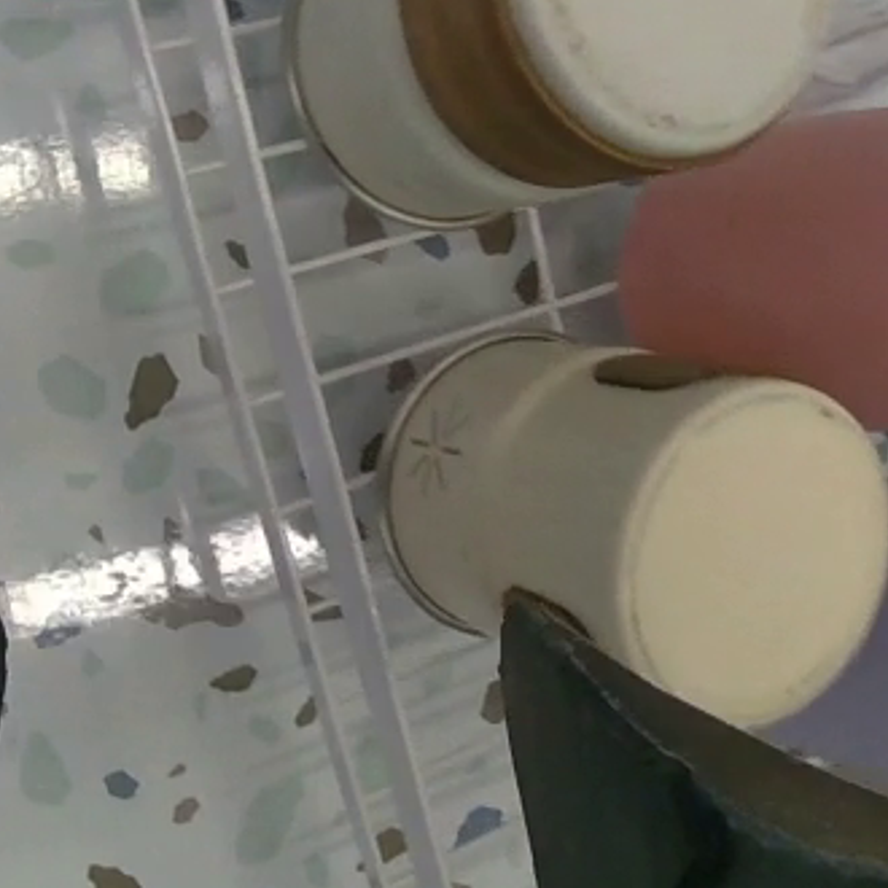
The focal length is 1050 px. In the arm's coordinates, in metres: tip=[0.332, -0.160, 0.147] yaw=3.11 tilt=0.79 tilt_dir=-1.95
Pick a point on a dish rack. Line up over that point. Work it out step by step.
Dish rack: at (305, 396)
Where the gripper would land: (107, 489)
Error right in the image ≈ 0.017 m
Error up in the image ≈ 0.030 m
Image right, in the arm's axes = (cos(yaw), sin(yaw)) = (cos(3.11), sin(3.11)) = (-1.000, 0.032)
Image up, in the arm's axes = (-sin(yaw), cos(yaw)) = (-0.032, -1.000)
Move = error right × image right + error up × image up = 0.017 × (-1.000, 0.032) + 0.030 × (-0.032, -1.000) = (-0.018, -0.029) m
Goal = tip + move = (0.332, -0.160) + (-0.018, -0.029) = (0.314, -0.189) m
Length of the move = √((-0.018)² + (-0.029)²) = 0.034 m
Already lined up (within 0.02 m)? 0.034 ≥ 0.02, so no
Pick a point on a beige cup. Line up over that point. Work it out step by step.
Beige cup: at (700, 512)
Where the gripper would land: (107, 489)
Error right in the image ≈ 0.080 m
Error up in the image ≈ 0.011 m (as if seen from straight overhead; perspective puts the point's pixel below the landing spot)
Image right, in the arm's axes = (cos(yaw), sin(yaw)) = (cos(3.11), sin(3.11)) = (-1.000, 0.032)
Image up, in the arm's axes = (-sin(yaw), cos(yaw)) = (-0.032, -1.000)
Move = error right × image right + error up × image up = 0.080 × (-1.000, 0.032) + 0.011 × (-0.032, -1.000) = (-0.080, -0.008) m
Goal = tip + move = (0.332, -0.160) + (-0.080, -0.008) = (0.252, -0.168) m
Length of the move = √((-0.080)² + (-0.008)²) = 0.080 m
Already lined up (within 0.02 m)? 0.080 ≥ 0.02, so no
